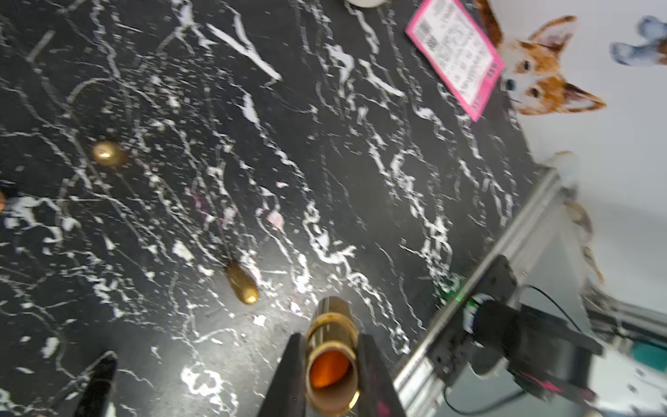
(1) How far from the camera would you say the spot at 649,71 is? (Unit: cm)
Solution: 38.2
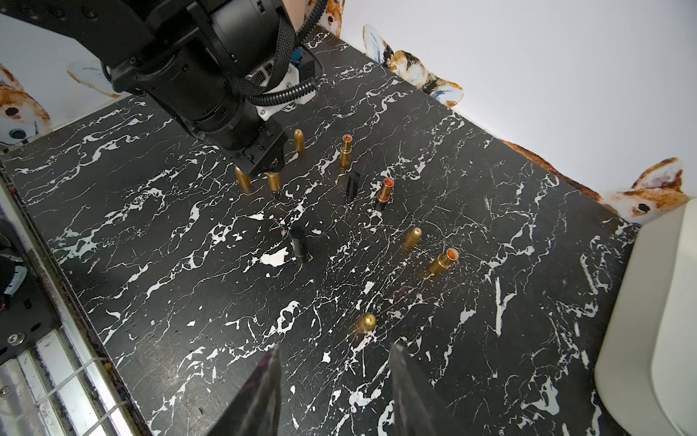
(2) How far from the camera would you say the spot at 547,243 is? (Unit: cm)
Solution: 40.9
